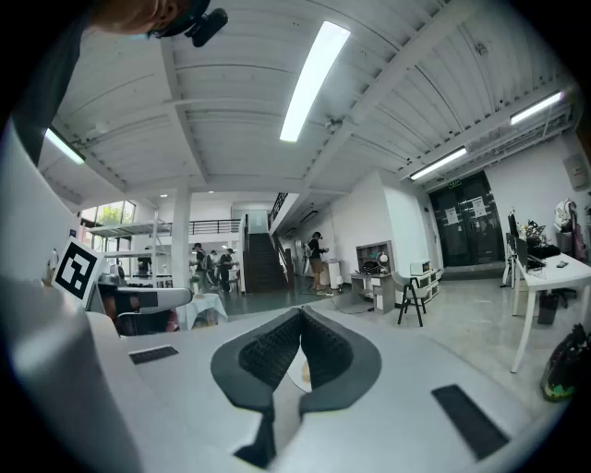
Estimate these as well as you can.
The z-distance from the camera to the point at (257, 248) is 5.2 m.
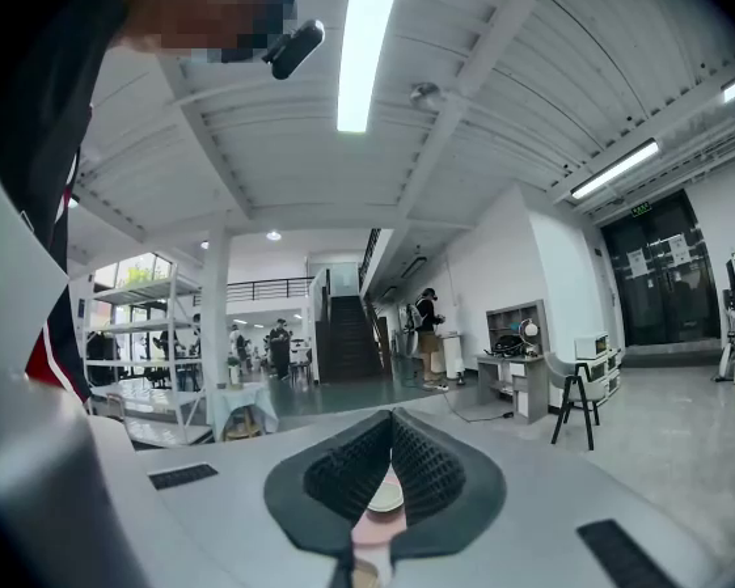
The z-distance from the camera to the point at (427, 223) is 3.0 m.
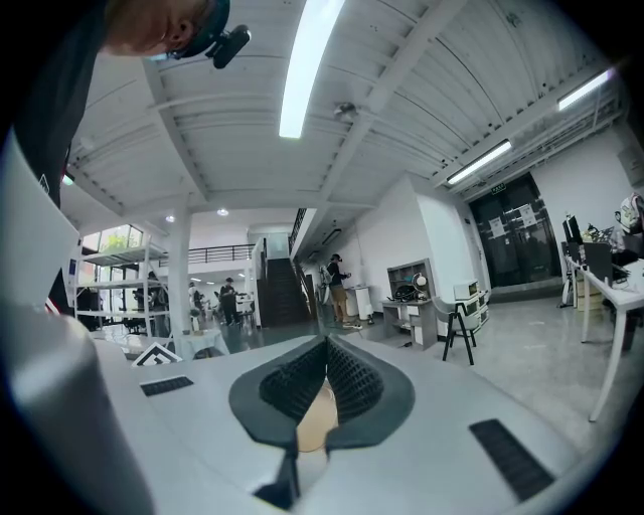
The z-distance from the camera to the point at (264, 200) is 2.5 m.
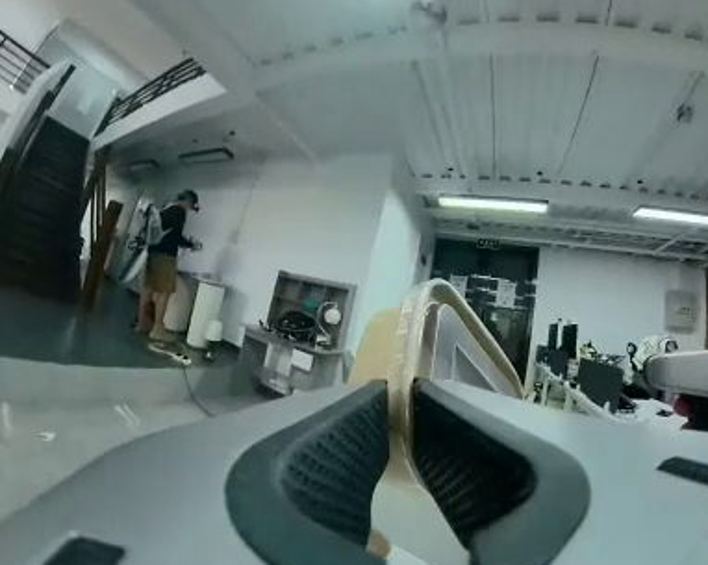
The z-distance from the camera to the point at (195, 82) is 2.8 m.
